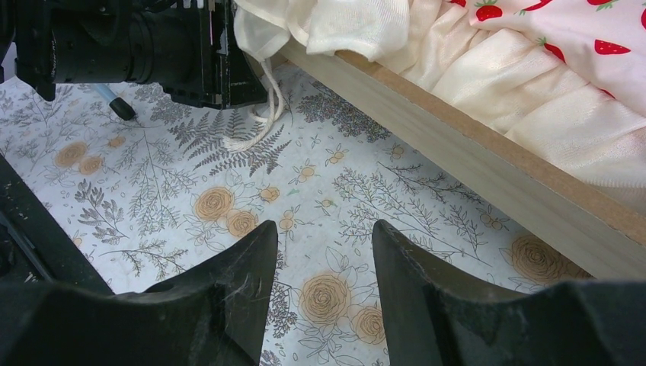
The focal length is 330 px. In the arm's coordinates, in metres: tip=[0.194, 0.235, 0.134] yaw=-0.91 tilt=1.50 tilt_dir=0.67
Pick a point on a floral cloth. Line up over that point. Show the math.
Floral cloth: pixel (153, 198)
Going straight down, the gripper lands at: (349, 309)
Offset right in the picture ≈ -0.198 m
Offset up in the picture ≈ 0.117 m
Picture right, in the arm's axes = (cos(yaw), sin(yaw)) = (cos(-0.91), sin(-0.91)) = (0.614, -0.790)
Picture up, in the arm's axes = (-sin(yaw), cos(yaw)) = (0.790, 0.614)
Move = offset right × picture right + offset up × picture up = -0.198 × (0.614, -0.790) + 0.117 × (0.790, 0.614) = (-0.029, 0.228) m
Goal = tip + move = (0.194, 0.235) + (-0.029, 0.228) = (0.165, 0.463) m
Length of the move = √((-0.029)² + 0.228²) = 0.230 m
Already lined up (within 0.02 m)? 0.230 ≥ 0.02, so no
